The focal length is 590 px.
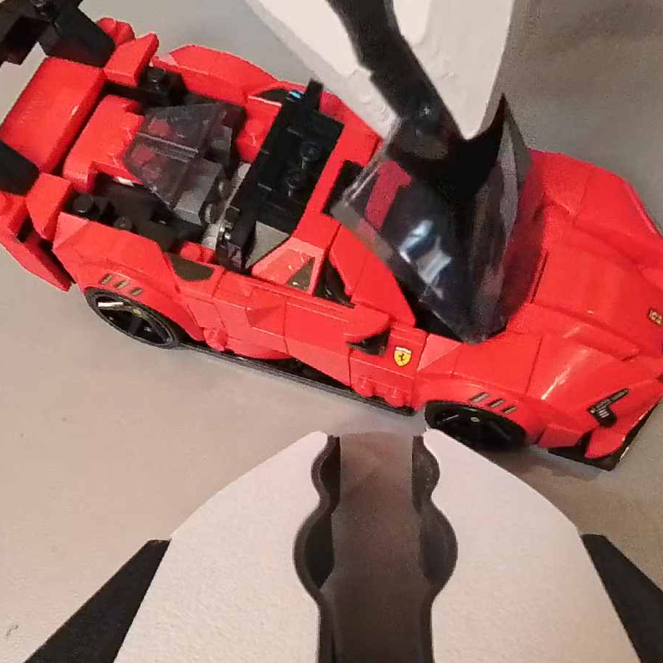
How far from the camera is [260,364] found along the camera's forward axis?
16.0cm

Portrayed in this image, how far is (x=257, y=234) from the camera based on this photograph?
0.468 ft

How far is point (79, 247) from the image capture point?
14.5 centimetres

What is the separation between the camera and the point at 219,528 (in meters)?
0.09

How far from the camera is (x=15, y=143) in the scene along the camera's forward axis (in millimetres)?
159

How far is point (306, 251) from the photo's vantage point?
0.14m

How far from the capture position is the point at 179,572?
0.277 feet

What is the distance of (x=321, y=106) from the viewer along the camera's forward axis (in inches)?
6.20

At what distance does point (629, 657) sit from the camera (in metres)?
0.06

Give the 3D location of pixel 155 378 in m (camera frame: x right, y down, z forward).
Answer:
(-0.046, 0.015, 0.163)
